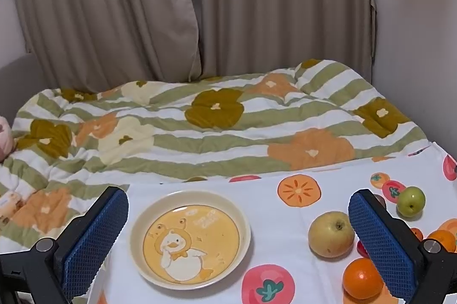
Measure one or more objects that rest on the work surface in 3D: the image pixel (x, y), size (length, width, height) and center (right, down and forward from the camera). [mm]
- green apple: [411, 201], [43, 40, 49], [309, 107, 370] mm

